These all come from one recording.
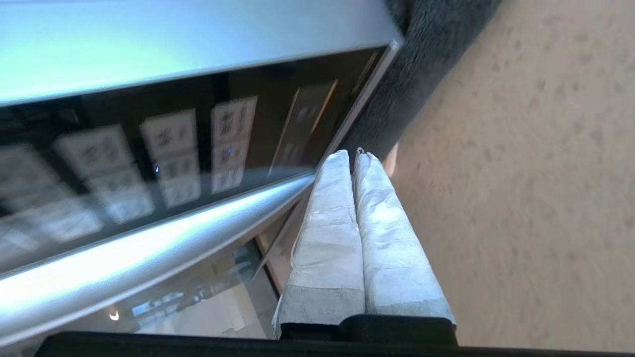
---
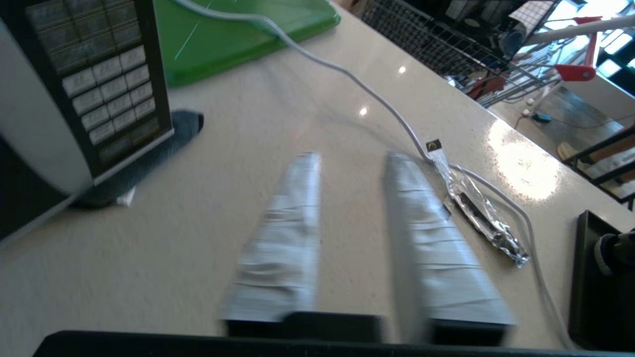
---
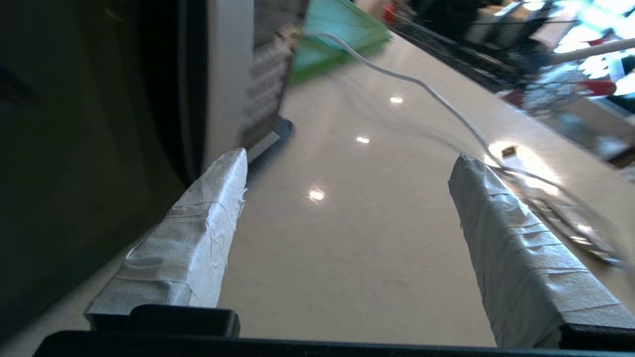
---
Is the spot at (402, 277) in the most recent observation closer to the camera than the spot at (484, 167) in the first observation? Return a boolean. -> false
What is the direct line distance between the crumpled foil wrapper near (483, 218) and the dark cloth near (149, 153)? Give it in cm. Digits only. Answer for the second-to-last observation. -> 45.8
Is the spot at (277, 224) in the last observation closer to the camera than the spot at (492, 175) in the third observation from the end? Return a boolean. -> false
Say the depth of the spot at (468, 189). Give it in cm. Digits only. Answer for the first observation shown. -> 14.5
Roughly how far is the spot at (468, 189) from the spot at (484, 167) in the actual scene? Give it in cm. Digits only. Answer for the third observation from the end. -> 1.4
